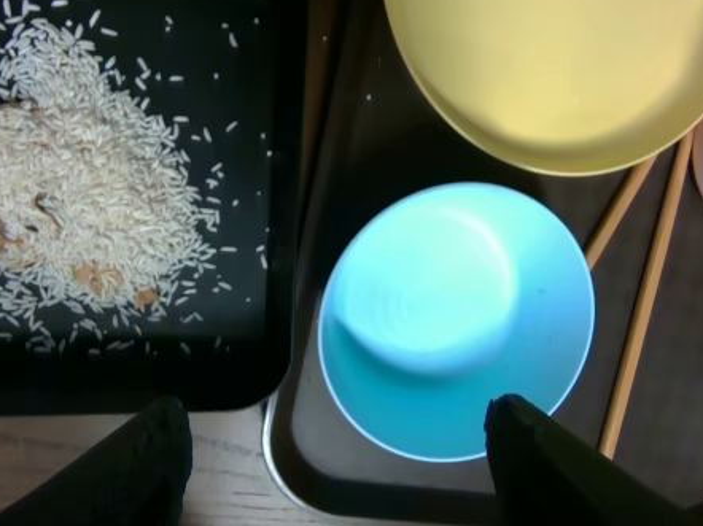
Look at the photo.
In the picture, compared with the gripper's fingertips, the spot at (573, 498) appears lower.
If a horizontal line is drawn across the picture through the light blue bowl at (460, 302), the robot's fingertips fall below it.
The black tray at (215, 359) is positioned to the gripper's left.
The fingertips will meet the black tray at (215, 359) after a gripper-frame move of 2.2 inches to the left, 3.4 inches down and 4.8 inches forward.
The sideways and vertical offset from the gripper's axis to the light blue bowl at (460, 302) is 2.5 inches to the right and 2.8 inches down.
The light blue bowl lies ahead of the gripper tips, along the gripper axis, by 5.9 inches.
